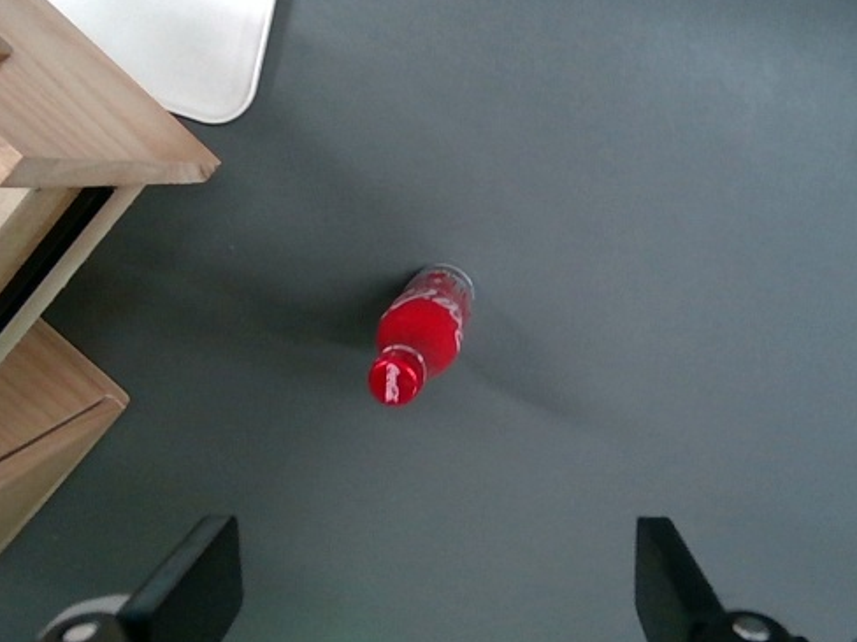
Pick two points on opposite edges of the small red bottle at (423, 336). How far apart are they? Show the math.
True size ≈ 5.1 cm
Opposite edges: (379, 324), (458, 346)
Size in pixels = √((458 - 379)² + (346 - 324)²) = 82 px
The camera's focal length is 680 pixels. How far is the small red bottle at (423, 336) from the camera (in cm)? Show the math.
Distance from the camera = focal length · true size / size in pixels = 680 · 5.1 / 82 = 42.3 cm
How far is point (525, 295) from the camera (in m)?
0.53
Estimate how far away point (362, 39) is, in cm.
49.5
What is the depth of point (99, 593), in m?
0.64
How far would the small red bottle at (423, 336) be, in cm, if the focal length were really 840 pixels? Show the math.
Distance from the camera = focal length · true size / size in pixels = 840 · 5.1 / 82 = 52.2 cm
